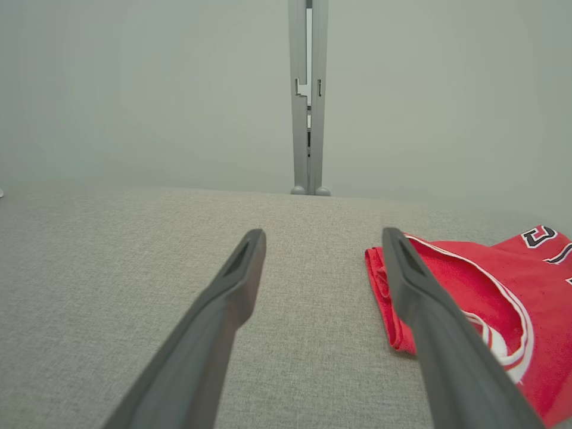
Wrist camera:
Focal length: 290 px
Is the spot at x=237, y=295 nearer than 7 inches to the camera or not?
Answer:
yes
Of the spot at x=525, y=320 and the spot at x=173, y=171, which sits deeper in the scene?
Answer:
the spot at x=173, y=171
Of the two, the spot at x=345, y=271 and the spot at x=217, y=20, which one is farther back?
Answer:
the spot at x=217, y=20
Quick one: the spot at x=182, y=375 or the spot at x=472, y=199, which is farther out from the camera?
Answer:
the spot at x=472, y=199
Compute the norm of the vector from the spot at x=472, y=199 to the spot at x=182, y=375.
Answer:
~31.3 inches
